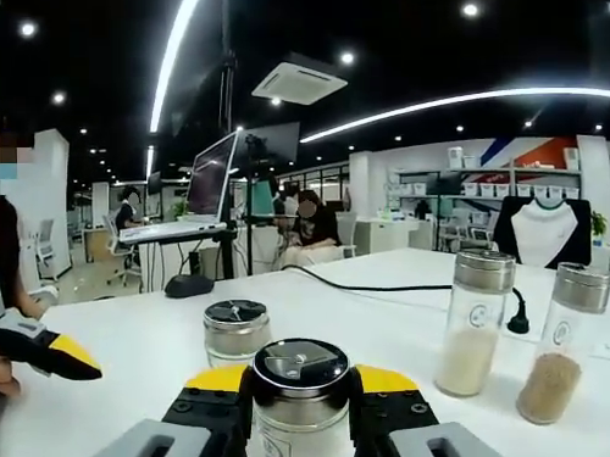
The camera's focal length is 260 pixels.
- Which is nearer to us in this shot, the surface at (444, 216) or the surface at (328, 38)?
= surface at (328, 38)
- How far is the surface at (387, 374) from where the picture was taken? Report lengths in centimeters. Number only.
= 9
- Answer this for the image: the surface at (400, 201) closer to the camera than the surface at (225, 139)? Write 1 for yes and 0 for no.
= 0
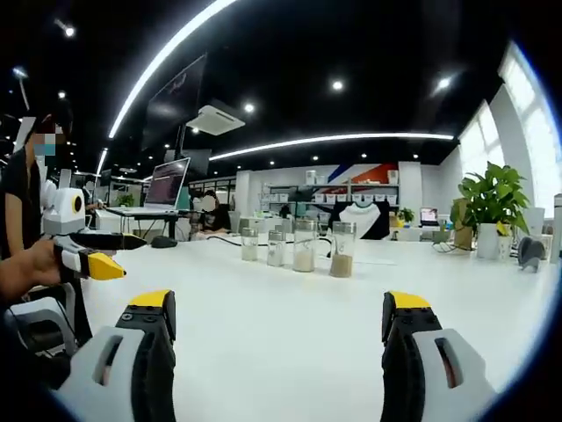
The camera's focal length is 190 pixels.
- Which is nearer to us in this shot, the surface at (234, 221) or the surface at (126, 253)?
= surface at (126, 253)
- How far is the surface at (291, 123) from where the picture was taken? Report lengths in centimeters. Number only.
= 372
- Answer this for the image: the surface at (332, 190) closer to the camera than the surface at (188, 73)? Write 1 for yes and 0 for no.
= 0
